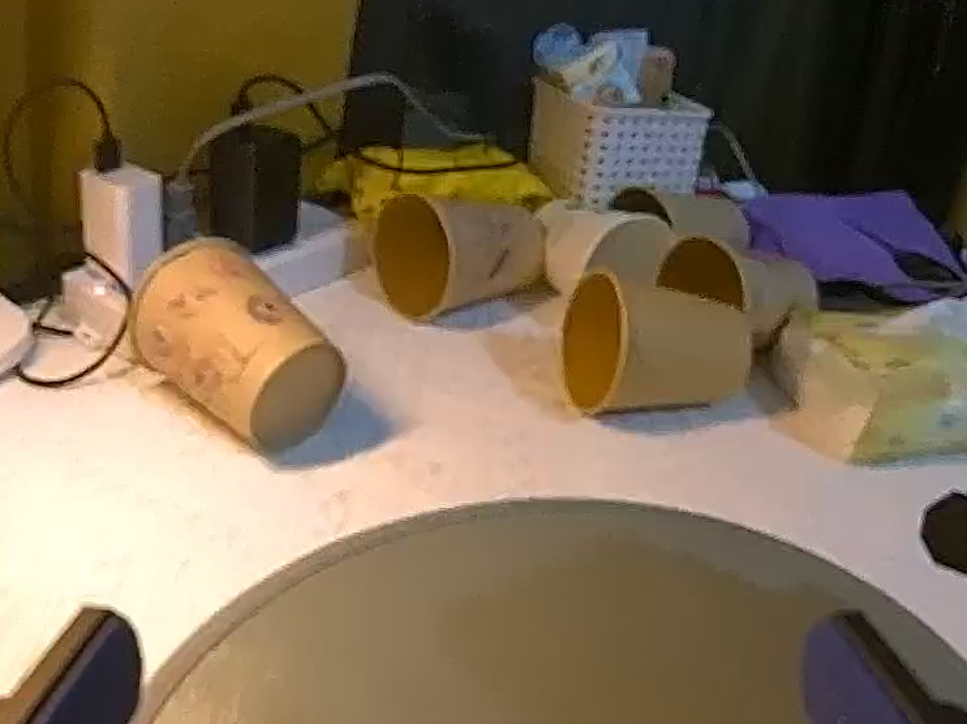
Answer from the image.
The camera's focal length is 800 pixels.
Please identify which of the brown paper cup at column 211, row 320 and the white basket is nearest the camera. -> The brown paper cup
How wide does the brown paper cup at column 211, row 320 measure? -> 6.1 cm
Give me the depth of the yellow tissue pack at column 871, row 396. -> 35.4 cm
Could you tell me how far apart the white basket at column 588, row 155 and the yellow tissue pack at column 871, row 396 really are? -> 24.6 cm
